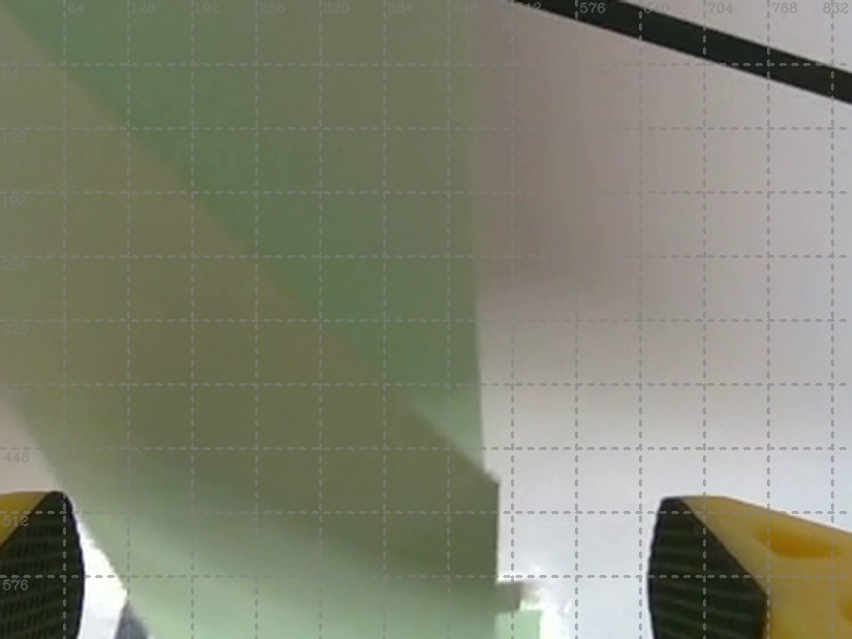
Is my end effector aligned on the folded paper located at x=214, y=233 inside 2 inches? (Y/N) Y
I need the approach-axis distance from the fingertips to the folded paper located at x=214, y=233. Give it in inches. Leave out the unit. 1.1
